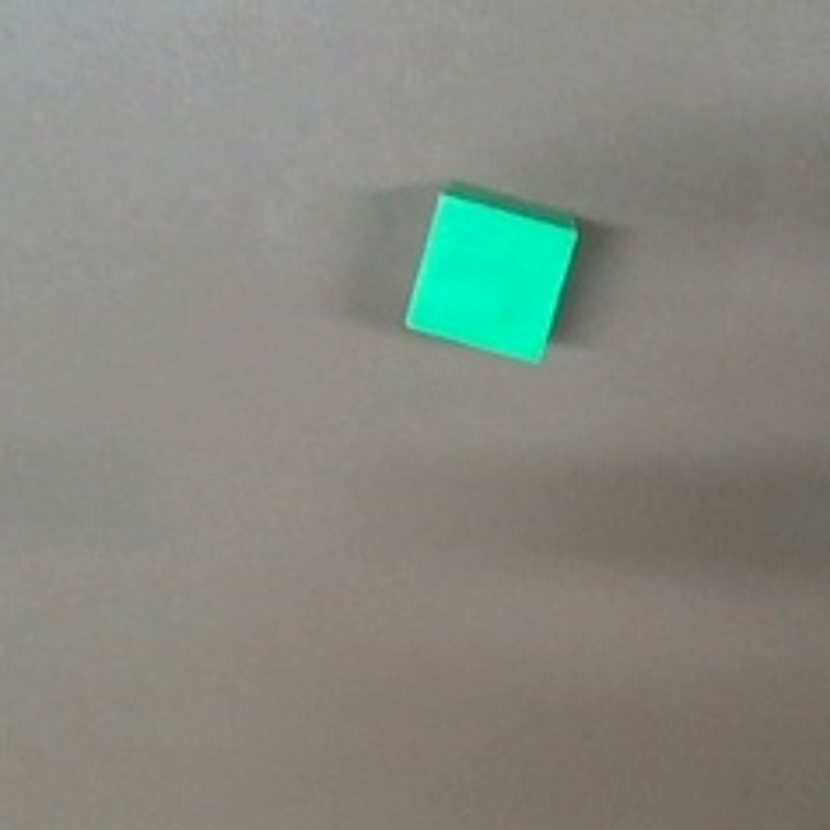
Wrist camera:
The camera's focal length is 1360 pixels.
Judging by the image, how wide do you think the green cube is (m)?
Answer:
About 0.036 meters, judging by the image.
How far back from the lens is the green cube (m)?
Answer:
Roughly 0.352 meters.
